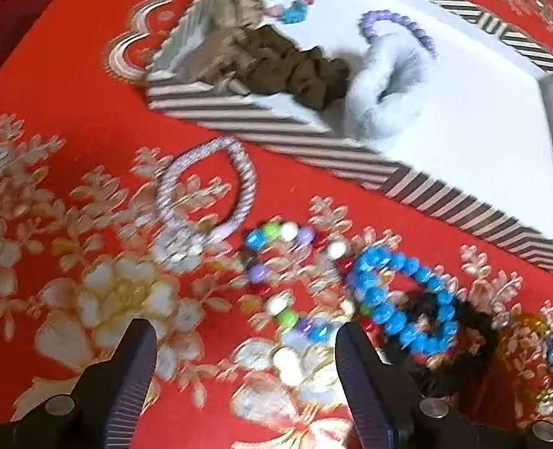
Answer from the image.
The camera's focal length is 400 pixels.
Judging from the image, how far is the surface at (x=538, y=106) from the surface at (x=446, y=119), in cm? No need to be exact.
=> 14 centimetres
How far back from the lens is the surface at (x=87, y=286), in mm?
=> 183 millimetres
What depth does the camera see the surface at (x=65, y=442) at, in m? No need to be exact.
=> 0.06 metres
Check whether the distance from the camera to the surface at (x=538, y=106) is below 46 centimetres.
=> yes
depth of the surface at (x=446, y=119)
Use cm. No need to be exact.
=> 28 centimetres
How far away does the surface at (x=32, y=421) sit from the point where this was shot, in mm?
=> 64 millimetres
